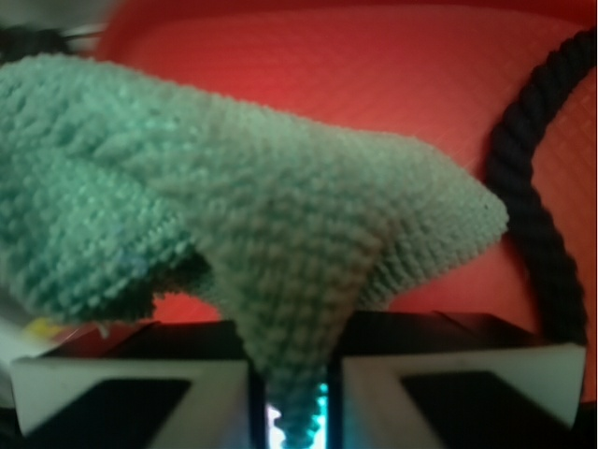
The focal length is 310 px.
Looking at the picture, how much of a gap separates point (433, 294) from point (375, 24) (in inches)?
4.97

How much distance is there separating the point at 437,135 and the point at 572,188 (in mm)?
61

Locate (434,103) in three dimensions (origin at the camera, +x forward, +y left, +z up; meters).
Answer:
(0.134, -0.067, 0.056)

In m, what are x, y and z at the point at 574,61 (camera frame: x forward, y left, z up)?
(0.112, -0.123, 0.071)

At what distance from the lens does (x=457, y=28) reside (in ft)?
0.426

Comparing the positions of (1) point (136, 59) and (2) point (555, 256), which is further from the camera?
(1) point (136, 59)

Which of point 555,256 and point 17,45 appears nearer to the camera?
point 555,256

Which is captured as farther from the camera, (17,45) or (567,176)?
(17,45)

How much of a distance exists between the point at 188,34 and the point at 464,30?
0.140m

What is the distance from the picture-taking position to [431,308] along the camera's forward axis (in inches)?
5.24

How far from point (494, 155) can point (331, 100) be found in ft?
0.247

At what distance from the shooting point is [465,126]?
13.0 cm

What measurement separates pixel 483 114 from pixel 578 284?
0.267 feet

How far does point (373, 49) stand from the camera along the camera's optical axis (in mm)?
140

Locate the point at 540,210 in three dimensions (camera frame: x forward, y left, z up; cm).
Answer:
(11.8, -10.4, 0.8)

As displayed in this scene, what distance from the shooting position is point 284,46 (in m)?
0.150

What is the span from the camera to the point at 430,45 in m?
0.133

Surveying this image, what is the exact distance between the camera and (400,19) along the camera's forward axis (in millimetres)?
136

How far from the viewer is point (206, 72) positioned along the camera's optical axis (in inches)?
6.34

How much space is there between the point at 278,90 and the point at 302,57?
0.063 ft

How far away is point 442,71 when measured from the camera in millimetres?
132
